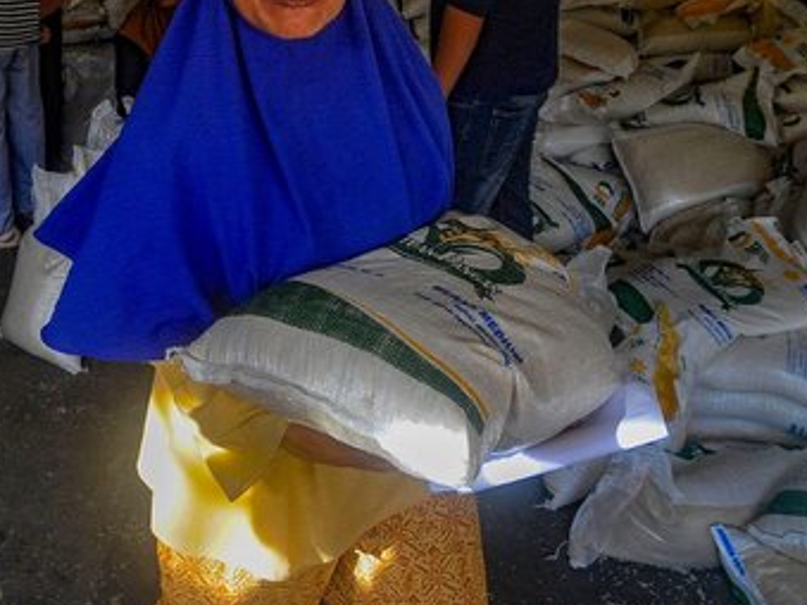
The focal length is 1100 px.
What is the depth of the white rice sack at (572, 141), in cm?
330.9
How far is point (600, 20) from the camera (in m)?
3.701
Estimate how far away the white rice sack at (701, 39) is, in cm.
372.5
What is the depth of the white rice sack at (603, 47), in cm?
344.5
